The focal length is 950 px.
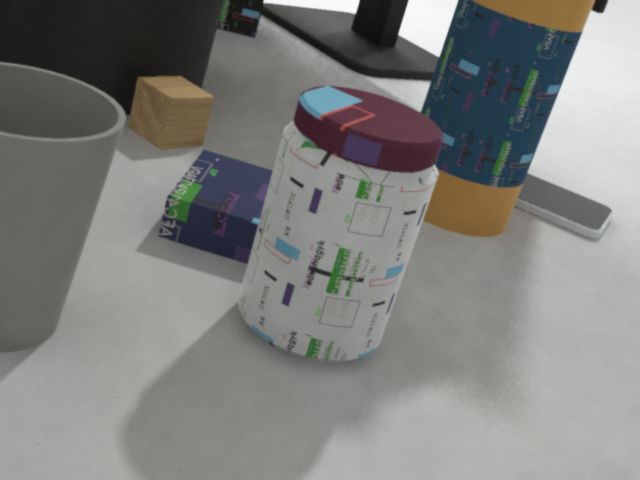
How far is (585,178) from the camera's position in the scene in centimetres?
88.3

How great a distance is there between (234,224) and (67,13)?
0.756 feet

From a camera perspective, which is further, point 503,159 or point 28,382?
point 503,159

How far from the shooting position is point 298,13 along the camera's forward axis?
44.66 inches

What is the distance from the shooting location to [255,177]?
598 mm

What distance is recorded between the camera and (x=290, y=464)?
0.40 metres

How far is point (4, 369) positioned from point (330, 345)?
15.3 centimetres

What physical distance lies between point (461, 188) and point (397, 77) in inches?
15.05

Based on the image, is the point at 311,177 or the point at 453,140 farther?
the point at 453,140

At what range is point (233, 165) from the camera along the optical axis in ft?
1.99

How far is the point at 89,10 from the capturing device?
661mm

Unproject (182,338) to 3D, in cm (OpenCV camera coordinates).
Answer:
(-6.7, 4.8, 46.3)

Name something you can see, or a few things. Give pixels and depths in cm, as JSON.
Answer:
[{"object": "jar", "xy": [339, 223], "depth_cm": 43.7}, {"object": "cube", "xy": [170, 112], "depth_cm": 65.7}]

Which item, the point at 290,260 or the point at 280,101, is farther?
the point at 280,101

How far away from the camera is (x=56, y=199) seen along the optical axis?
38.0 cm

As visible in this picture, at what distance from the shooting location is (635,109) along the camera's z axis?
47.68 inches

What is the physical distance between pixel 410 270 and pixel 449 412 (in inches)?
5.88

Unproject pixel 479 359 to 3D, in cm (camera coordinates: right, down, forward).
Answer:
(8.8, 6.6, 52.4)
